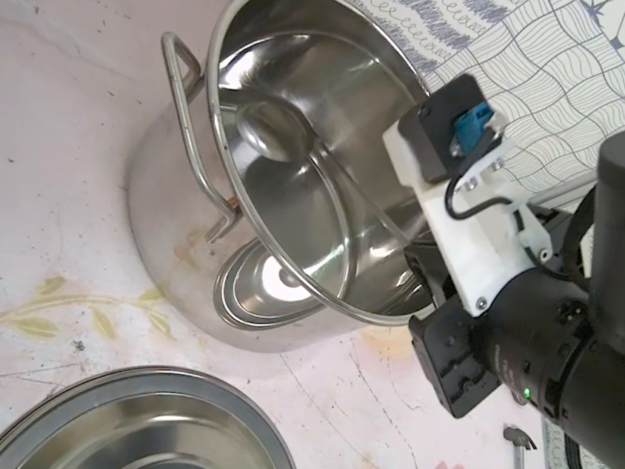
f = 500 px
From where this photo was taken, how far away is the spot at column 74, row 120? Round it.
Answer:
Close to 45 centimetres.
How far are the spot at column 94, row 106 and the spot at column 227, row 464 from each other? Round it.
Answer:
approx 30 centimetres
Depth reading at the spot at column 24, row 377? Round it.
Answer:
37 centimetres, roughly.
